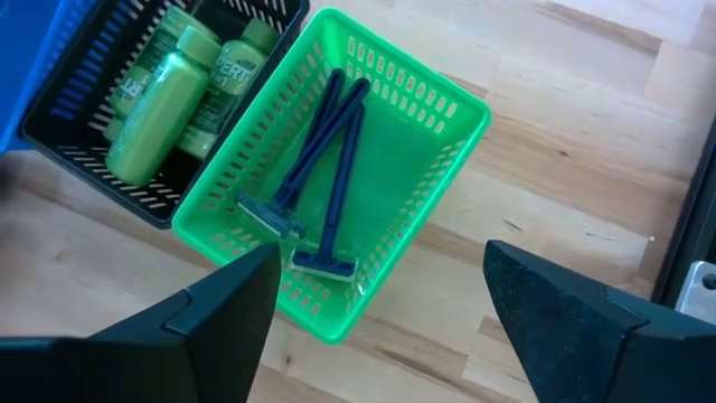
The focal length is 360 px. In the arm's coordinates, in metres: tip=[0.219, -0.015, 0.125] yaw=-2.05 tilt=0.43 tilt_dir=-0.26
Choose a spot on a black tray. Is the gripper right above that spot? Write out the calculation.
Black tray: at (78, 168)
Where the gripper would land: (395, 247)
Gap right in the picture ≈ -0.184 m
Gap up in the picture ≈ 0.045 m
Picture right, in the arm's axes = (cos(yaw), sin(yaw)) = (cos(-2.05), sin(-2.05)) = (-0.461, -0.887)
Picture up, in the arm's axes = (-sin(yaw), cos(yaw)) = (0.887, -0.461)
Move = gap right · picture right + gap up · picture up = -0.184 · (-0.461, -0.887) + 0.045 · (0.887, -0.461) = (0.125, 0.142) m
New position = tip + move = (0.219, -0.015) + (0.125, 0.142) = (0.344, 0.127) m
Length of the move = √(0.125² + 0.142²) = 0.189 m
Lined up (within 0.02 m)? 0.189 ≥ 0.02, so no
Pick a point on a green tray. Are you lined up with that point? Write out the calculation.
Green tray: at (431, 134)
Where the gripper would land: (395, 247)
Gap right in the picture ≈ 0.025 m
Gap up in the picture ≈ 0.075 m
Picture right, in the arm's axes = (cos(yaw), sin(yaw)) = (cos(-2.05), sin(-2.05)) = (-0.461, -0.887)
Picture up, in the arm's axes = (-sin(yaw), cos(yaw)) = (0.887, -0.461)
Move = gap right · picture right + gap up · picture up = 0.025 · (-0.461, -0.887) + 0.075 · (0.887, -0.461) = (0.055, -0.057) m
New position = tip + move = (0.219, -0.015) + (0.055, -0.057) = (0.274, -0.072) m
Length of the move = √(0.055² + (-0.057)²) = 0.079 m
Lined up (within 0.02 m)? 0.079 ≥ 0.02, so no
